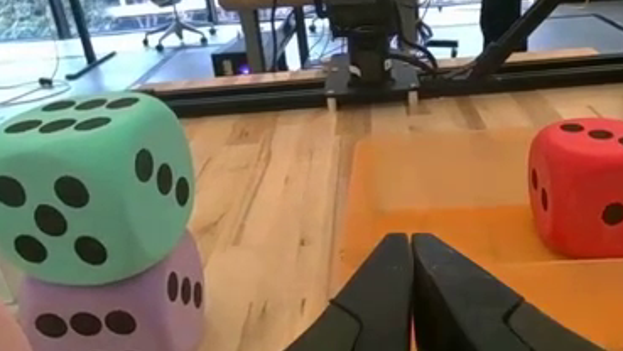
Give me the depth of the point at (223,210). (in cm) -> 51.8 cm
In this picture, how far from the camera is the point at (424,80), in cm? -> 71.7 cm
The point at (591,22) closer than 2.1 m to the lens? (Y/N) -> N
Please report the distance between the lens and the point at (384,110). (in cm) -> 69.4 cm
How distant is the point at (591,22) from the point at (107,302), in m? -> 4.018 m
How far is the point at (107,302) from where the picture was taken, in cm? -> 30.6 cm
